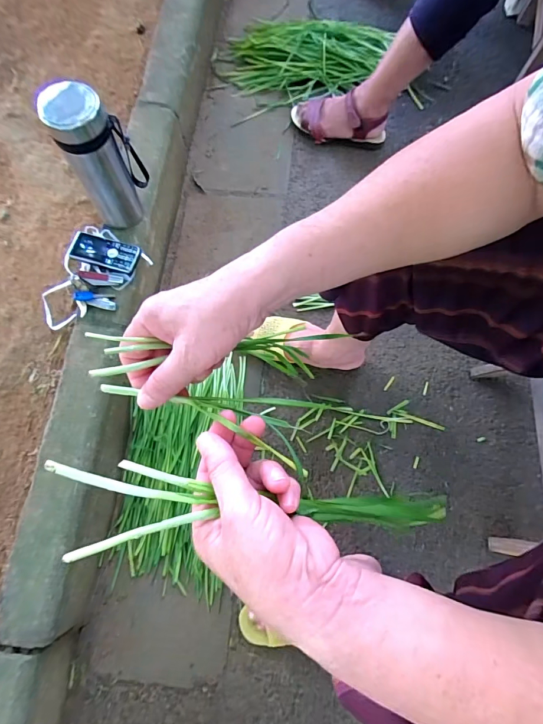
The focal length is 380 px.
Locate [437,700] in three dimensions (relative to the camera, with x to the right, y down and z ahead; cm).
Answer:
(8.3, 16.9, 18.8)

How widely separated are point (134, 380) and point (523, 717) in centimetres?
30.1

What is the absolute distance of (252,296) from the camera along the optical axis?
0.259 meters

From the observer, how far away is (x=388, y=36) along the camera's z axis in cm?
95.5

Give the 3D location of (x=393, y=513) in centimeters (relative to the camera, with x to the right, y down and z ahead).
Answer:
(10.1, 12.5, 31.0)

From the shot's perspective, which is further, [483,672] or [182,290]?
[182,290]

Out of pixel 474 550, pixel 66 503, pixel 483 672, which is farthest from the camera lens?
pixel 474 550

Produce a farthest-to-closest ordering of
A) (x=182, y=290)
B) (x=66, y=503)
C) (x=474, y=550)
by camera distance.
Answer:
(x=474, y=550), (x=66, y=503), (x=182, y=290)

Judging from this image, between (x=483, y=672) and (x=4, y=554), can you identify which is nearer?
(x=483, y=672)

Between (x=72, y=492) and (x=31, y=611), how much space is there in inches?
6.69

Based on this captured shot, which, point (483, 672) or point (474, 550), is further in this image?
point (474, 550)

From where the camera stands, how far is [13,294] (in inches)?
30.51

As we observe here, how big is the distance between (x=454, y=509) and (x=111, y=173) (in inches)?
33.53

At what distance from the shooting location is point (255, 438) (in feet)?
0.885

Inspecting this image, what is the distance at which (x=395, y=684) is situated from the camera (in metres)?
0.193

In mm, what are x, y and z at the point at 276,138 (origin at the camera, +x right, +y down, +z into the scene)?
(13, -565, 949)

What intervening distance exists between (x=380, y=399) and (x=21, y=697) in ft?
2.401

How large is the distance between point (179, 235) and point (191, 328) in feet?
2.366

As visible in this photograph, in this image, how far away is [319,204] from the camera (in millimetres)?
905

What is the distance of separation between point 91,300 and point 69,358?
11.0 cm

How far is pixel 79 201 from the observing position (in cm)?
83.1

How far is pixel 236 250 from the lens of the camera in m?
0.883

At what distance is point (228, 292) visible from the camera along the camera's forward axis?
0.255 meters
